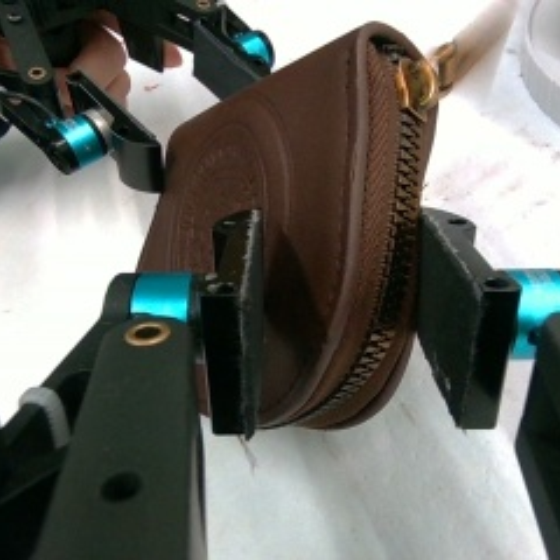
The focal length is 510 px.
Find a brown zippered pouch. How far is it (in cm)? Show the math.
Pixel: (306, 150)
Endpoints: (263, 425), (300, 59)
Apparent size = sqrt((300 - 263)^2 + (425 - 59)^2) = 368 px
Physical size: about 7.8 cm
Distance from the camera = focal length * physical size / apparent size = 510 * 7.8 / 368 = 10.8 cm
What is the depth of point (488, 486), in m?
0.119
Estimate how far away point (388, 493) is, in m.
0.125
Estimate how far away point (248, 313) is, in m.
0.080
